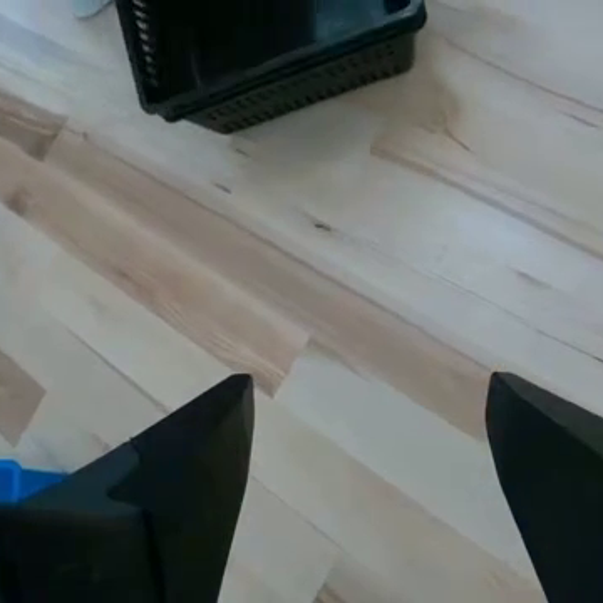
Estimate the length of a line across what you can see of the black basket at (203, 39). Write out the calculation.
Actual size ≈ 16.1 cm
Opposite edges: (133, 67), (409, 67)
Size in the image = 409 − 133 = 276 px
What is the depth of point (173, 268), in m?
0.36
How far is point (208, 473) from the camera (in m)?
0.08
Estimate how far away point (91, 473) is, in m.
0.07
